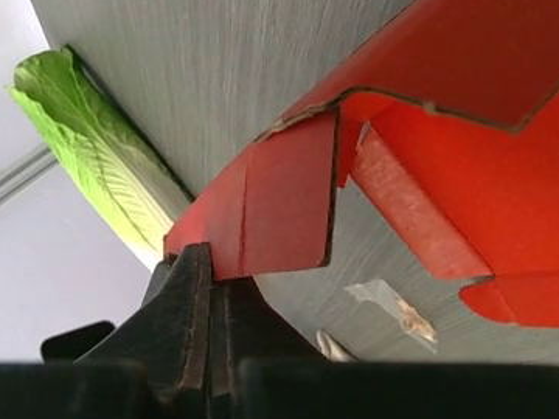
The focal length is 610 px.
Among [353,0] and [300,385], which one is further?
[353,0]

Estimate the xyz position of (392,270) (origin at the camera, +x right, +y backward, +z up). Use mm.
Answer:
(60, -334, -33)

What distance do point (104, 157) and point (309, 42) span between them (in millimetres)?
352

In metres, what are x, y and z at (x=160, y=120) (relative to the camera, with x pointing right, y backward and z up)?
(-0.100, -0.501, 0.075)

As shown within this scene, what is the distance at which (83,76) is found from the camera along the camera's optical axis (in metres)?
0.572

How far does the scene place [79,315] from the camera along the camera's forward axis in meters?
0.830

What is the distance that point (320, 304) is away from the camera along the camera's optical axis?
48.3 centimetres

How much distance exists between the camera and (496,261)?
0.219 meters

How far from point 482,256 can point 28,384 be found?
0.682 feet

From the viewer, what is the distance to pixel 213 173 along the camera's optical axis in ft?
1.576

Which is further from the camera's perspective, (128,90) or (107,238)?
(107,238)

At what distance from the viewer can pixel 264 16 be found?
0.262 metres

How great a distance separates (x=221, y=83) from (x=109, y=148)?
0.796 ft

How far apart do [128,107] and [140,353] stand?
50.6cm

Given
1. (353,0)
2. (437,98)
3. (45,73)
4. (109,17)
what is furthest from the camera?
(45,73)

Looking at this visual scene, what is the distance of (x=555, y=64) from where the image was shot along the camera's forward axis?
0.091m

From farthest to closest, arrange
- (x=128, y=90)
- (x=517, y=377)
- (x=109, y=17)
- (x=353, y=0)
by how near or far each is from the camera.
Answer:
(x=128, y=90), (x=109, y=17), (x=353, y=0), (x=517, y=377)

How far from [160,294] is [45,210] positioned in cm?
82.2

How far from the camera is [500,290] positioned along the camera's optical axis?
0.228 meters

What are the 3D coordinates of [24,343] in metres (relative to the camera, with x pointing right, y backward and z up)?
(-0.350, -0.807, -0.184)

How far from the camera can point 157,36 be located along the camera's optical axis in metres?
0.379

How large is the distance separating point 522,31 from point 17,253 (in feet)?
2.813

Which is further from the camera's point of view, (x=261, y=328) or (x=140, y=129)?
(x=140, y=129)
